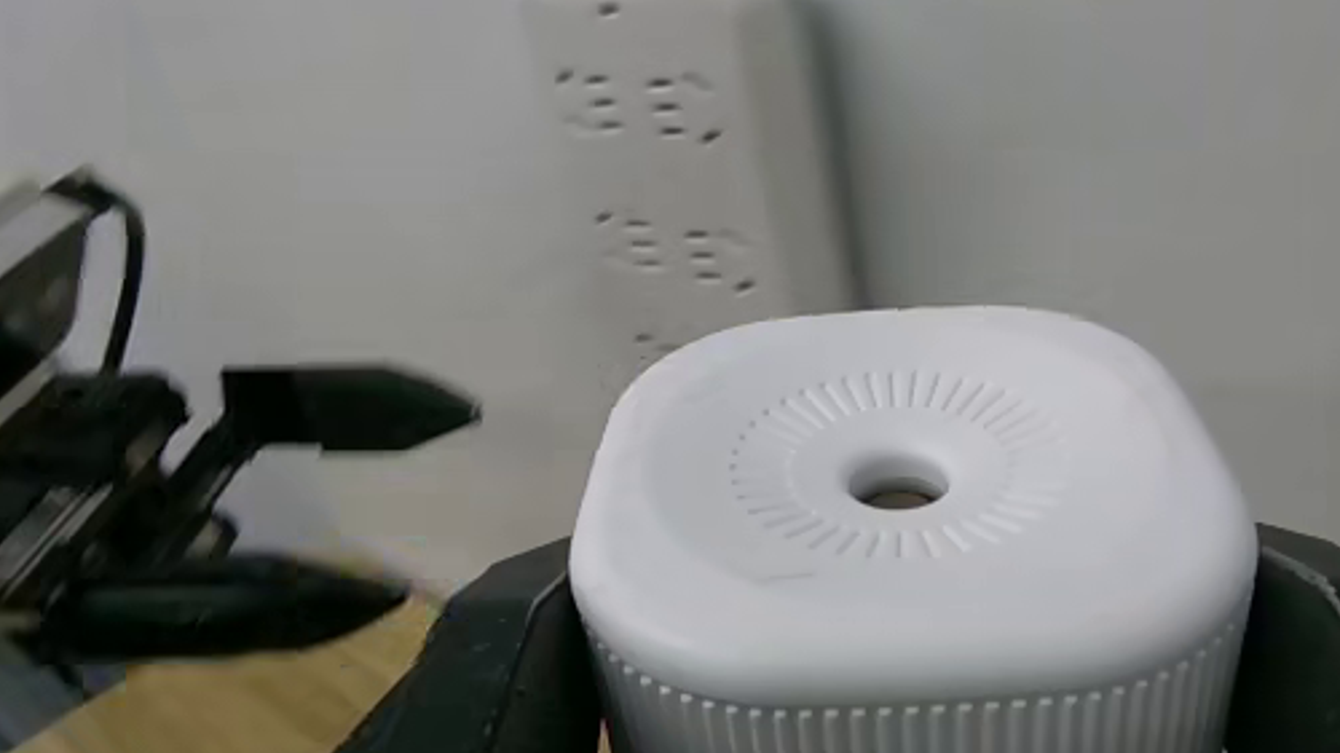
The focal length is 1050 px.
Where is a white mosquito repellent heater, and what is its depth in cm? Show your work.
Pixel: (915, 564)
Opposite edges: (596, 652), (1236, 652)
Size in the image = 1236 - 596 = 640 px
Physical size ~ 4.7 cm
Depth = focal length * physical size / size in the image = 1050 * 4.7 / 640 = 7.7 cm
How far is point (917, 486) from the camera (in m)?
0.096
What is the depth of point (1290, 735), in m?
0.080
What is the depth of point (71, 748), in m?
0.606
